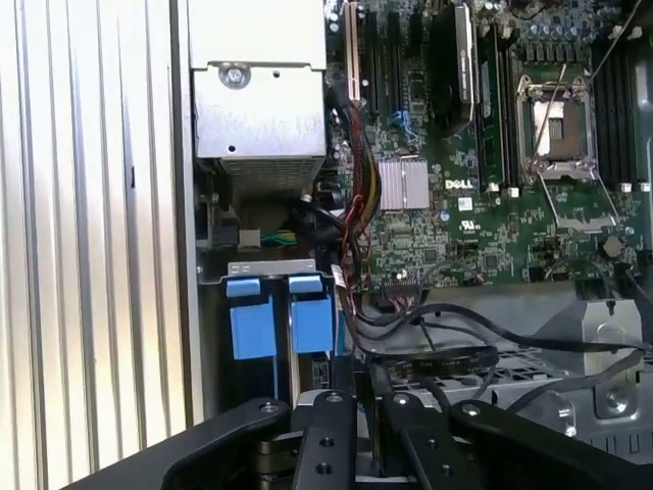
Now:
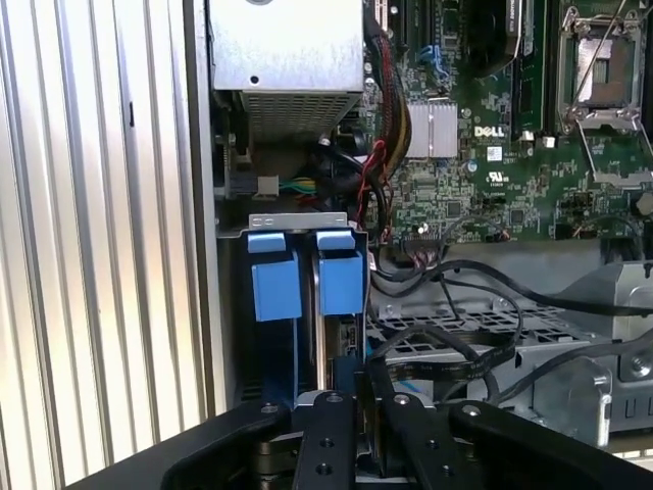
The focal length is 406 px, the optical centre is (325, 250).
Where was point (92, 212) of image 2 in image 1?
[93, 266]
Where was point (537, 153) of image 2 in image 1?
[504, 202]
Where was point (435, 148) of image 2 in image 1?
[408, 200]
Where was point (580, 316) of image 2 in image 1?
[556, 355]
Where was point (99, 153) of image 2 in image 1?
[102, 212]
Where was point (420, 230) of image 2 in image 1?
[399, 276]
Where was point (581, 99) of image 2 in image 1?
[540, 153]
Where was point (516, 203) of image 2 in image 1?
[489, 249]
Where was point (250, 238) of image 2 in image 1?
[229, 283]
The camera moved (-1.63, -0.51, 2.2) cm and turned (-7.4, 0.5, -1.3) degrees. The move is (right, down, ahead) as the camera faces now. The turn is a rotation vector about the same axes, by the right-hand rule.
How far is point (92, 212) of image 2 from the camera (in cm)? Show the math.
In image 1: (93, 266)
Lens distortion: small
Corrected for the turn = (93, 266) rotated by (7.4, -0.5, 1.3) degrees = (88, 208)
Parallax in x = 88 - 92 = -4 px, too small to triangulate
Depth by eye ≈ 30.9 cm
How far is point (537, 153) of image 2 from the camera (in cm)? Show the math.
In image 1: (504, 202)
Lens distortion: small
Corrected for the turn = (504, 202) rotated by (7.4, -0.5, 1.3) degrees = (506, 152)
Parallax in x = 506 - 537 = -31 px
Pixels from centre = 506 - 325 = 181 px
Depth = (focal length · move right - pixels from centre · move ahead) / parallax = (406 · (-1.63) - 181 · 2.2) / (-31) = (-661.78 - 398.2) / (-31) = -1059.98 / (-31) = 34.2 cm
